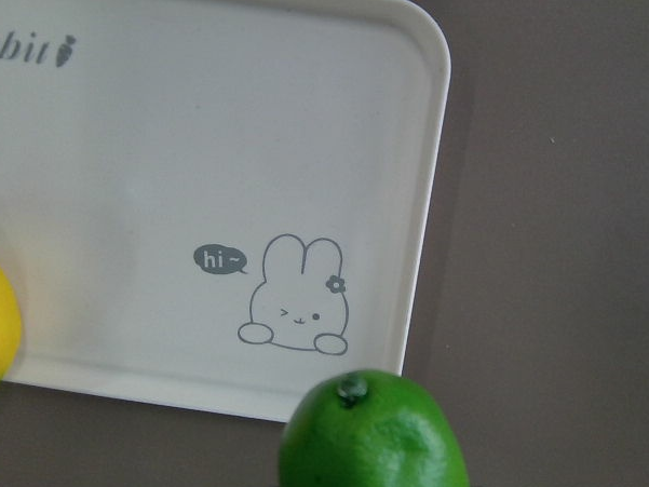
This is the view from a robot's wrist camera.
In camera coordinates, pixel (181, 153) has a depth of 25.7 cm.
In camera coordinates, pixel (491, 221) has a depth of 25.9 cm.
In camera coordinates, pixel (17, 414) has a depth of 28.1 cm.
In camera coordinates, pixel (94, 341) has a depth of 27.3 cm.
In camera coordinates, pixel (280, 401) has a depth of 27.3 cm.
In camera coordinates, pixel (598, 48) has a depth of 24.6 cm.
